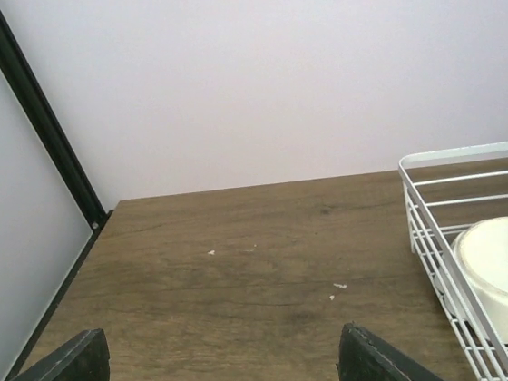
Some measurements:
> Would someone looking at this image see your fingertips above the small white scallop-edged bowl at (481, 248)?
No
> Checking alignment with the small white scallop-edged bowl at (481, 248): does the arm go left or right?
Right
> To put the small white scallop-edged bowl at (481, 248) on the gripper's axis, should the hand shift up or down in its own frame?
Down
